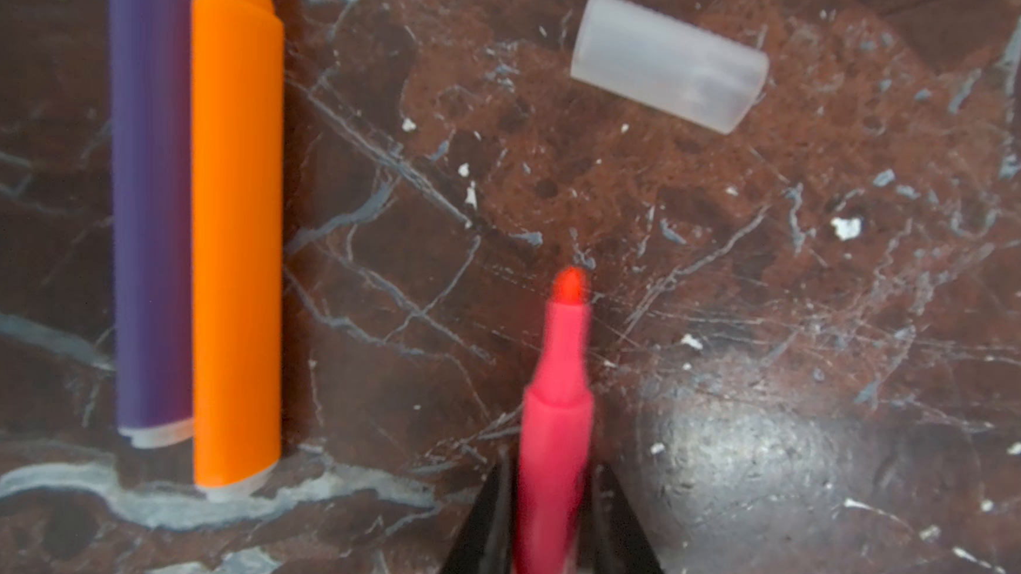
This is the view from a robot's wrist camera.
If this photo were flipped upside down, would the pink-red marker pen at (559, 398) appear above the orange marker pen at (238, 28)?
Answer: yes
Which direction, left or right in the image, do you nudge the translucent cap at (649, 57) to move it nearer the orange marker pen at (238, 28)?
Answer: left
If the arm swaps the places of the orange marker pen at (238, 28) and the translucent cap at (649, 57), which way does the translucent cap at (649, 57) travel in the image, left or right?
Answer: left
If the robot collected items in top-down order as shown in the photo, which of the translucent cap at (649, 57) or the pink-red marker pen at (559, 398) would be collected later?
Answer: the pink-red marker pen
